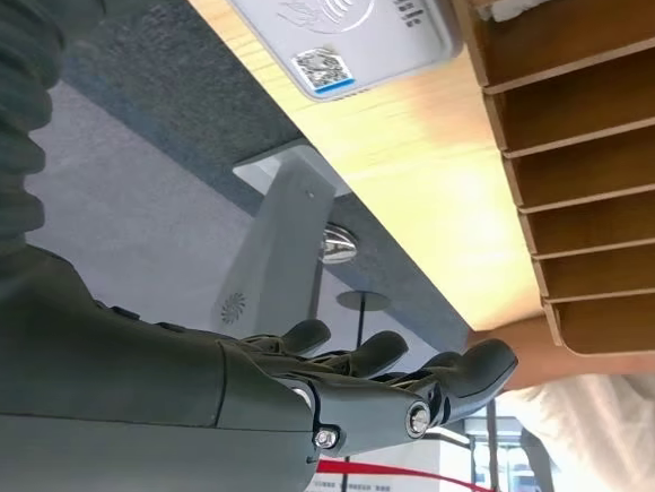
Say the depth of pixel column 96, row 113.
1.483 m
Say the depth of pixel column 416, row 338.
3.179 m
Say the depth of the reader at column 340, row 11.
0.198 m
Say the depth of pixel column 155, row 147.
1.602 m
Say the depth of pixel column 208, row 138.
1.533 m
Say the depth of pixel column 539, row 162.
0.187 m
